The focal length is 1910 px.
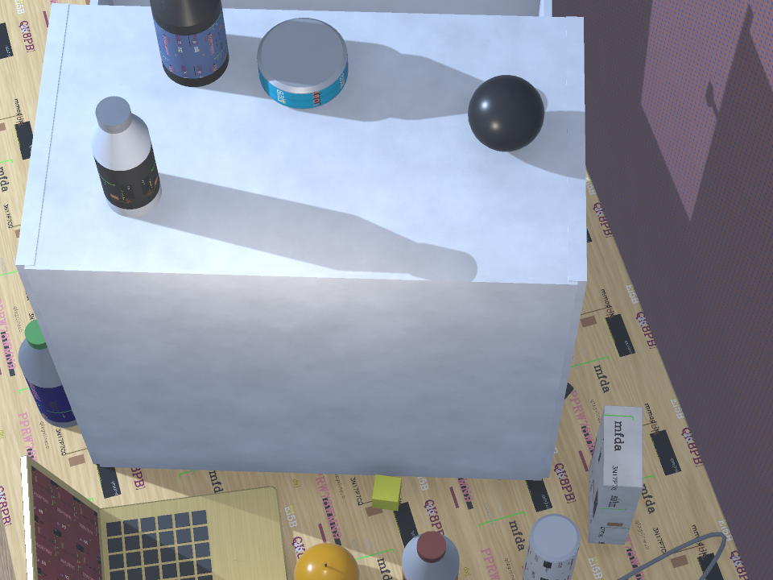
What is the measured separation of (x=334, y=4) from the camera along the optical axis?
1.988m

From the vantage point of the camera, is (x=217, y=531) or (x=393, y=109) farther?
(x=217, y=531)

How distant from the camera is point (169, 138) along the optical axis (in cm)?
178.5

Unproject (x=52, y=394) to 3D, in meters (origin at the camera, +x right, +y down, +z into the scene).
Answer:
(-0.367, 0.115, 2.098)

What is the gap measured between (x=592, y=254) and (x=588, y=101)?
1.711 ft

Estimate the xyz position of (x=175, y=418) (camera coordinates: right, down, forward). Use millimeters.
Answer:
(-224, 136, 2026)

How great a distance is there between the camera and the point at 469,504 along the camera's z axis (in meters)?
2.138

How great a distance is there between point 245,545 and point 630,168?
83.6 centimetres

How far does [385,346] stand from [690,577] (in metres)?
0.495

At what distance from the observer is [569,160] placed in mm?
1771

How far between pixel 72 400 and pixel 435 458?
40.3 cm

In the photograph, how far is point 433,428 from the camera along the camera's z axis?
6.649ft

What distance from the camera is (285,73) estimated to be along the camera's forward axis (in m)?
1.775

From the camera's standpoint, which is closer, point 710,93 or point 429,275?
point 429,275

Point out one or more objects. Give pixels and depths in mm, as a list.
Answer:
- box (615,474): 1961 mm

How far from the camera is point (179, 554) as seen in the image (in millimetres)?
2101

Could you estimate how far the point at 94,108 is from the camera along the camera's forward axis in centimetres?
180.0

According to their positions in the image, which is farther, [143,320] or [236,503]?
[236,503]
